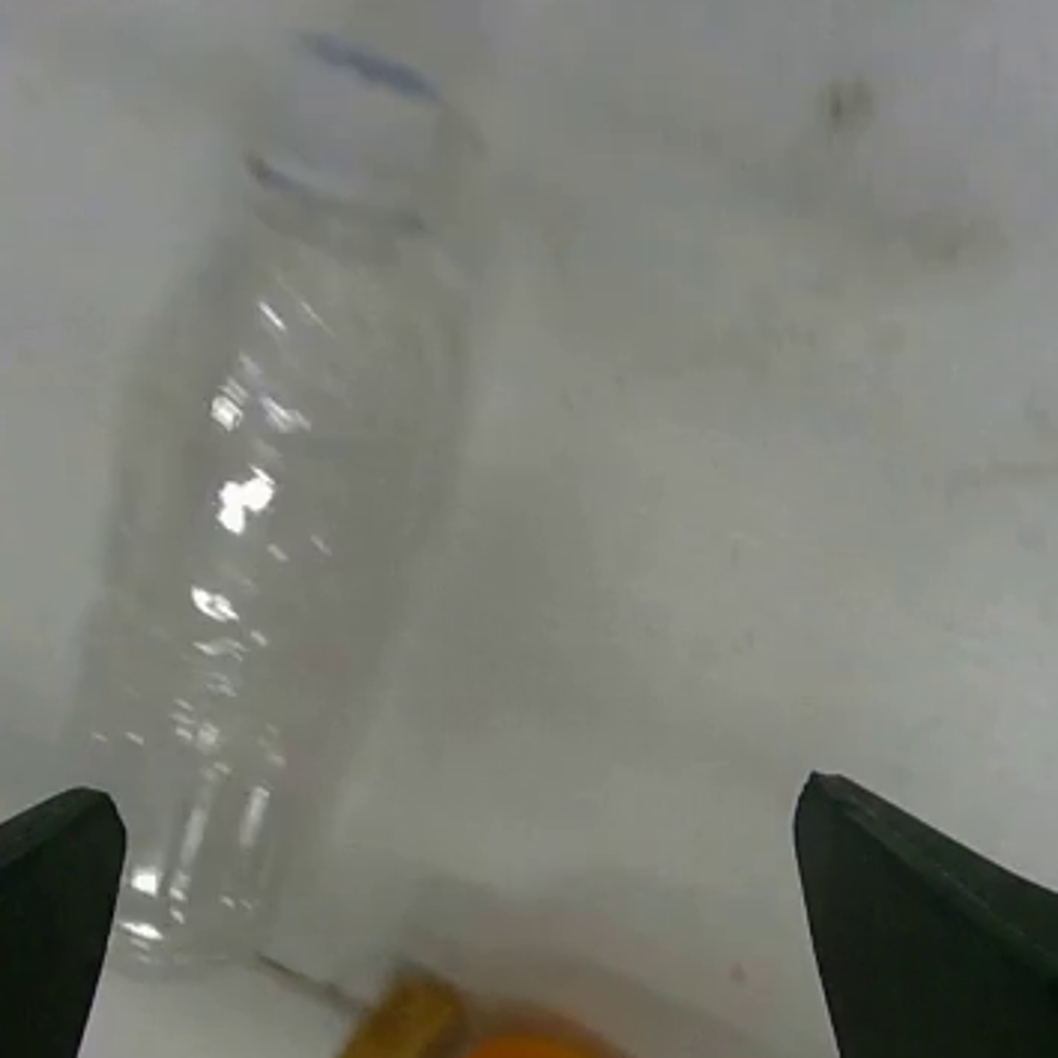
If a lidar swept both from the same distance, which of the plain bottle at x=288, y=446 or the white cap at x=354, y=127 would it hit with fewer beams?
the white cap
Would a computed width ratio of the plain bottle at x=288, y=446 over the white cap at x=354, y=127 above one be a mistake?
no
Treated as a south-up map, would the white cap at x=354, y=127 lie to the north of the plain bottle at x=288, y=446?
no
